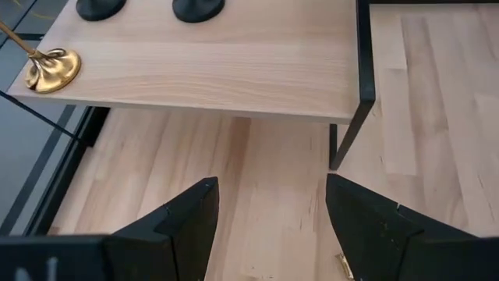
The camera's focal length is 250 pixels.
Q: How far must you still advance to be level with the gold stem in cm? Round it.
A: 18cm
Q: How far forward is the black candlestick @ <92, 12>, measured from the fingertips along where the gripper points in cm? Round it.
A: 28cm
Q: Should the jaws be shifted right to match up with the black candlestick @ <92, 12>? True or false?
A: false
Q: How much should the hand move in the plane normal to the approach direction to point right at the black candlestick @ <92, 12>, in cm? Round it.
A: left by 22cm and up by 11cm
